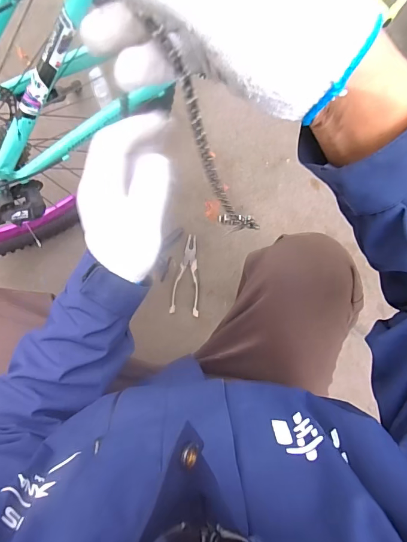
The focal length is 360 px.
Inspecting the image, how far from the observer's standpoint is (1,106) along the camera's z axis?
55.3cm

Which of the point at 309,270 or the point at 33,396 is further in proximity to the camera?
the point at 309,270

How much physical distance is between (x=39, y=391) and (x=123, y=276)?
0.457 feet

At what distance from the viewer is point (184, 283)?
882 millimetres

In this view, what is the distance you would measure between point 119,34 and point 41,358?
0.29 metres

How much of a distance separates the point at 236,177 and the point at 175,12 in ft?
2.43

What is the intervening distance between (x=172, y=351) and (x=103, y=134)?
656 mm

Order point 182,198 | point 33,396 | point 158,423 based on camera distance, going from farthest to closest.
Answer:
point 182,198, point 33,396, point 158,423

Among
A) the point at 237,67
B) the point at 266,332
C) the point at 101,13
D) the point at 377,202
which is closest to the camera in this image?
the point at 237,67

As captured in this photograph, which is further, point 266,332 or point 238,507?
point 266,332

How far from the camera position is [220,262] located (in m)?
0.90

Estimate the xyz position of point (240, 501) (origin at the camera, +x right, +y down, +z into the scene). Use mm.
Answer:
(22, 138, 215)

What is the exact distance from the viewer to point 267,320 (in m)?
0.45

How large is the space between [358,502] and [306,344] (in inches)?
10.03

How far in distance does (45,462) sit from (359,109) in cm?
33.6

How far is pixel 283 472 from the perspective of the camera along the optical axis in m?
0.23

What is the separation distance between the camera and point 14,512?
0.25 metres

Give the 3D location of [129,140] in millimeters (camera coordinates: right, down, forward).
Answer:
(-63, -112, 309)

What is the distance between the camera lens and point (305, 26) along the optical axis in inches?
6.43

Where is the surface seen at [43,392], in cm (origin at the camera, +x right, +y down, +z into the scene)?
(-15.4, 11.7, 34.9)

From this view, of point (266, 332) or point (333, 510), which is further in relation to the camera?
point (266, 332)

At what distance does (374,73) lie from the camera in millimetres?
170

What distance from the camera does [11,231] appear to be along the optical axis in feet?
2.56
